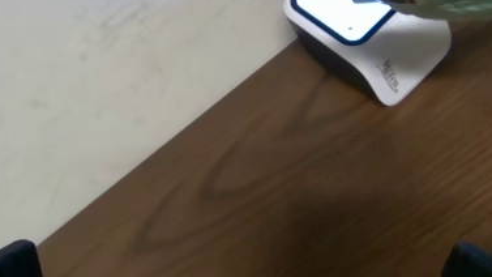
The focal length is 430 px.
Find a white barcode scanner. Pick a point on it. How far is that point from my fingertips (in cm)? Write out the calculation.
Where the fingertips would meet: pixel (233, 265), depth ~ 9.5 cm
White barcode scanner: pixel (381, 47), depth ~ 34.3 cm
Ahead = object depth - fingertip depth = 34.3 - 9.5 = 24.8 cm
Right of the fingertips ~ 11.7 cm
Down from the fingertips ~ -8.8 cm
Distance = sqrt(ahead**2 + right**2 + down**2) = sqrt(24.8**2 + 11.7**2 + (-8.8)**2) = 28.8 cm
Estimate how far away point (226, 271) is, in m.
0.36
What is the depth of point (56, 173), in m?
0.46
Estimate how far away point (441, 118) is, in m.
0.34
